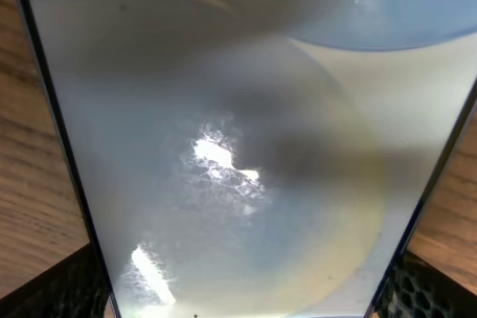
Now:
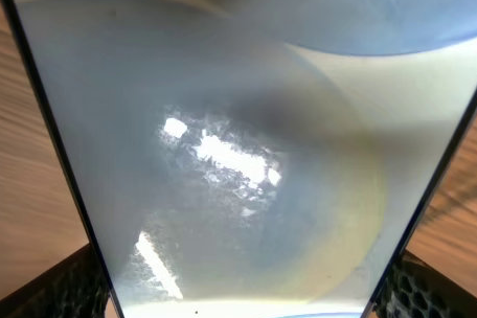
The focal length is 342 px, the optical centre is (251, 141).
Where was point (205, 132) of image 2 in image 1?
moved
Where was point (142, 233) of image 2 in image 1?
moved
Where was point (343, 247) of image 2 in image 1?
moved
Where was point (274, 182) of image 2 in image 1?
moved
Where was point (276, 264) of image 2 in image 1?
moved
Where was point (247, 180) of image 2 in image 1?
moved
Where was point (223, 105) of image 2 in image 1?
moved
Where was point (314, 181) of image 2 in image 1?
moved
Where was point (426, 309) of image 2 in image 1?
on the gripper
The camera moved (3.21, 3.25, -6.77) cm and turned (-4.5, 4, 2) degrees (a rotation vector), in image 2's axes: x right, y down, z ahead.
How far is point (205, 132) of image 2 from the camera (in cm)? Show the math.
In image 1: it moved, so can't triangulate
Depth ≈ 6.3 cm
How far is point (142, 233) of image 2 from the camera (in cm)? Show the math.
In image 1: it moved, so can't triangulate
Depth ≈ 7.7 cm
